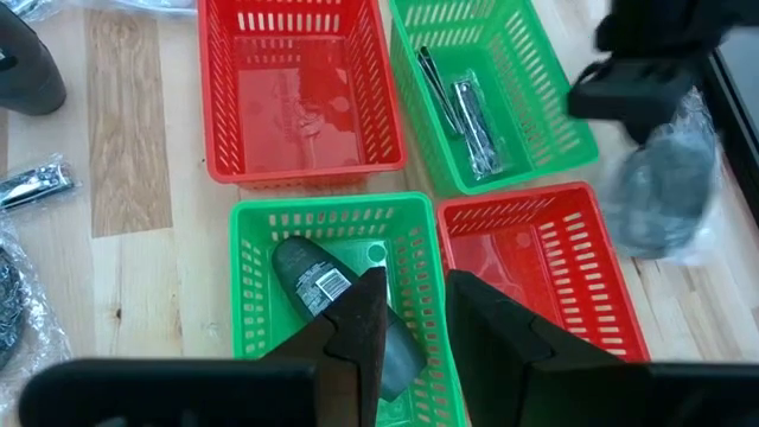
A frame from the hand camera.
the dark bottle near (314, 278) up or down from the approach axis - down
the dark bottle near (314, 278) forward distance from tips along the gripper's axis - 10.5 cm
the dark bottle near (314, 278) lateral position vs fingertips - left by 5.0 cm
